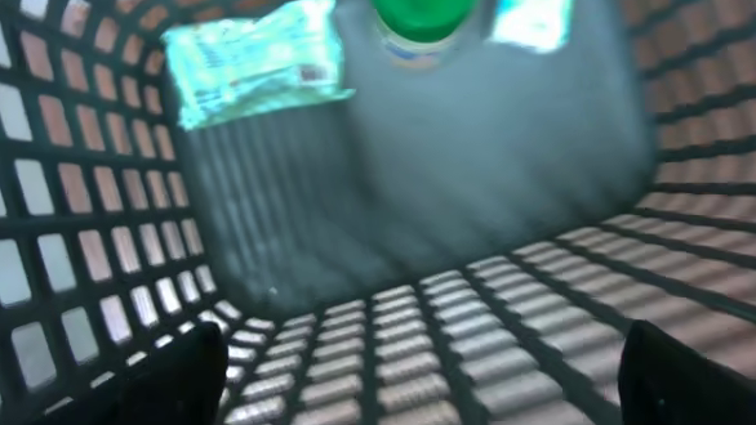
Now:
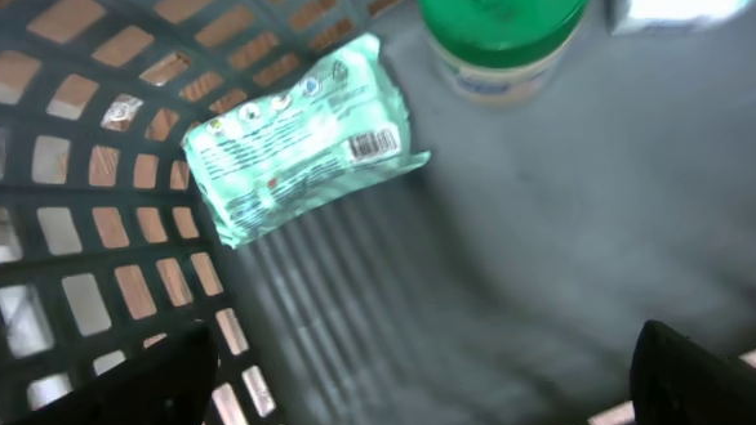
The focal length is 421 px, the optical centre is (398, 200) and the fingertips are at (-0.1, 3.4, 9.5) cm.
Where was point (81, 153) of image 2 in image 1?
[95, 19]
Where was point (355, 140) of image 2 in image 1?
[303, 67]
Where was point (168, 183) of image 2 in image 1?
[144, 65]
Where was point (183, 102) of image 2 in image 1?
[175, 5]
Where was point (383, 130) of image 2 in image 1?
[325, 66]
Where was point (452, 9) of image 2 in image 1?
out of view
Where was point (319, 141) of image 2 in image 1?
[276, 61]
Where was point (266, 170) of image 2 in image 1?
[230, 74]
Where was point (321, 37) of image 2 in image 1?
out of view
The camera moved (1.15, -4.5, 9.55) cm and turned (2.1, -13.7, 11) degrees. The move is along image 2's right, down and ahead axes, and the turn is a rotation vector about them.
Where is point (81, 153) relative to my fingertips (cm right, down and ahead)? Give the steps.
In image 1: (95, 19)
Lens distortion: small
Corrected for the turn = (95, 19) rotated by (-2.1, 13.7, -11) degrees = (207, 103)
Parallax in x = 207 - 81 = 126 px
Pixels from centre = 207 - 398 = -191 px
Depth = (focal length * move right - pixels from centre * move ahead) / parallax = (421 * 1.15 - (-191) * 9.55) / 126 = (484.15 - (-1824.05)) / 126 = 2308.2 / 126 = 18.3 cm
Right of the camera: about -14.0 cm
Down from the camera: about -2.1 cm
From the fingertips = (right, down, depth) - fingertips = (-14.0, -2.1, 18.3) - (-0.1, 3.4, 9.5) = (-13.9, -5.5, 8.8) cm
Between the fingers? no
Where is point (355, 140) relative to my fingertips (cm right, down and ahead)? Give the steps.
In image 1: (303, 67)
Lens distortion: small
Corrected for the turn = (303, 67) rotated by (-2.1, 13.7, -11) degrees = (384, 98)
Parallax in y = 98 - 140 = -42 px
Pixels from centre = 98 - 200 = -102 px
Depth = (focal length * move down - pixels from centre * move ahead) / parallax = (421 * (-4.5) - (-102) * 9.55) / (-42) = (-1894.5 - (-974.1)) / (-42) = -920.4 / (-42) = 21.9 cm
Right of the camera = (x - centre x) * depth / focal length = (355 - 398) * 21.9 / 421 = -2.2 cm
Down from the camera = (y - centre y) * depth / focal length = (140 - 200) * 21.9 / 421 = -3.1 cm
From the fingertips = (right, down, depth) - fingertips = (-2.2, -3.1, 21.9) - (-0.1, 3.4, 9.5) = (-2.1, -6.5, 12.4) cm
Between the fingers? no
